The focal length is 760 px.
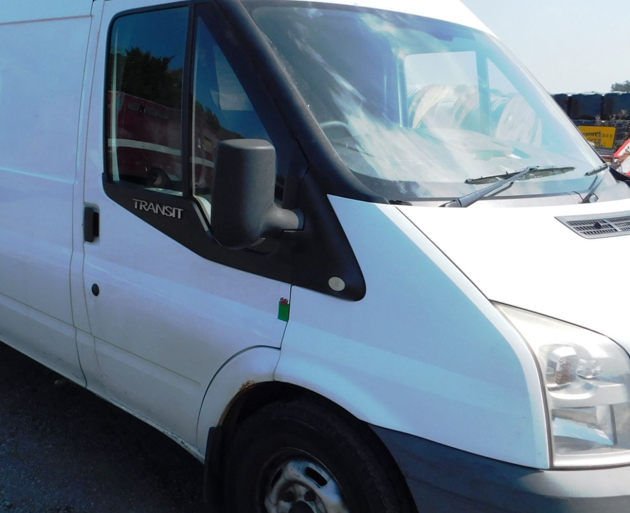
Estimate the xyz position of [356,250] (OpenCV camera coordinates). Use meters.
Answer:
(0.13, -0.02, 2.30)

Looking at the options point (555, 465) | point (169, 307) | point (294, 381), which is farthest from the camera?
point (169, 307)

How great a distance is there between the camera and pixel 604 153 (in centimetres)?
1582

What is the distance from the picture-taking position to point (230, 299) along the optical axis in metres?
2.67

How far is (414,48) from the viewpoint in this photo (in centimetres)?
302

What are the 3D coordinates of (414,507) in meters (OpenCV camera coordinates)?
(0.30, 0.76, 2.29)

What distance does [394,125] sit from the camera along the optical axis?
2649 mm

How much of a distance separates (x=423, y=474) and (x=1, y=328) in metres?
2.76

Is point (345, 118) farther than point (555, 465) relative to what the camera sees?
Yes

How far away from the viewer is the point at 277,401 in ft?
8.55

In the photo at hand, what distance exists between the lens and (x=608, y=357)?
2.08 meters

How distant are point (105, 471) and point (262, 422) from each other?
1438 mm

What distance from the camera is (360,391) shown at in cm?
228

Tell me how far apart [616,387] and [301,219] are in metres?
1.04

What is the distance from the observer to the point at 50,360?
3754 millimetres

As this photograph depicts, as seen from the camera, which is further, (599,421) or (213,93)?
(213,93)

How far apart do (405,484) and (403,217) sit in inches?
31.5

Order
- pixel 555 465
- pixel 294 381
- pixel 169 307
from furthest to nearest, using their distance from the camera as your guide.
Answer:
1. pixel 169 307
2. pixel 294 381
3. pixel 555 465

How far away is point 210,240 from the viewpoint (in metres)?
2.69

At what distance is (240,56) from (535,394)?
146 centimetres

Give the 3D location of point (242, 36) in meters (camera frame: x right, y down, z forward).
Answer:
(-0.25, -0.75, 2.58)

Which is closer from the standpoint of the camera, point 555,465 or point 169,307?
point 555,465

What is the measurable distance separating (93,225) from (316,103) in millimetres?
1217
